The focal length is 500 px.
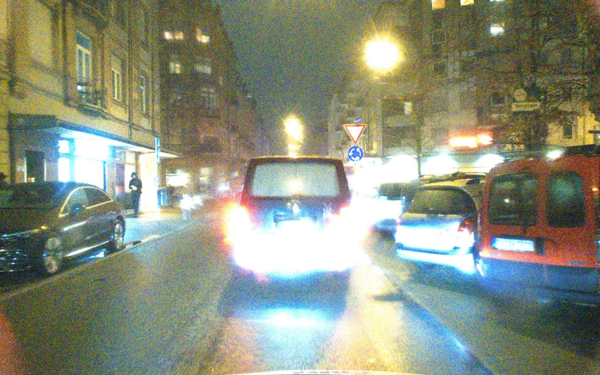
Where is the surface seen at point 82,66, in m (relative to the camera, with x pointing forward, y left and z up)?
(20.01, 8.83, 4.46)

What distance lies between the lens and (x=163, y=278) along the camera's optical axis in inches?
326

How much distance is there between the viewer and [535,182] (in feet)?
18.1

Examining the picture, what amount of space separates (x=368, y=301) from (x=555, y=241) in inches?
104

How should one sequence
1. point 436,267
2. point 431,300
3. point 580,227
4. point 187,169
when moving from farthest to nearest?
point 187,169
point 436,267
point 431,300
point 580,227

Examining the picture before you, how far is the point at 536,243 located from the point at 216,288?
451 cm

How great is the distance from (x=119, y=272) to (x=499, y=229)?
635 centimetres

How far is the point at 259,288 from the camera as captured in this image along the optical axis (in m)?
7.49

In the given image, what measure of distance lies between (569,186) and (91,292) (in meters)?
6.30

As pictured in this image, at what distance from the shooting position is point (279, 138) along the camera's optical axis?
756cm

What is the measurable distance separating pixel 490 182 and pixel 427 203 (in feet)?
7.51

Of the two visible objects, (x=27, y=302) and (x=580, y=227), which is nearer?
(x=580, y=227)

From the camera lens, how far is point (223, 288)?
7696 millimetres

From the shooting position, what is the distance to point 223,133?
2360 inches

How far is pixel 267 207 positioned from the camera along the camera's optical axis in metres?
7.46

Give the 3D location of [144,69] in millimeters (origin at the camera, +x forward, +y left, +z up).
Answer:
(27362, 8683, 5964)

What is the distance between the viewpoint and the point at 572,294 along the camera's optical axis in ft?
16.6

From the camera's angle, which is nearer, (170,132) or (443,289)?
(443,289)

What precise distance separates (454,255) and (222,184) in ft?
165

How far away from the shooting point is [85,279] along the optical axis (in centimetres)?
828

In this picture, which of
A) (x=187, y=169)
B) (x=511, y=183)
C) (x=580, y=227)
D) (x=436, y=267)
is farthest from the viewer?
(x=187, y=169)

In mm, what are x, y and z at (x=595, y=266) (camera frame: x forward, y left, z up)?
(4968, -2860, -766)

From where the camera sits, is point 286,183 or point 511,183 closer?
point 511,183
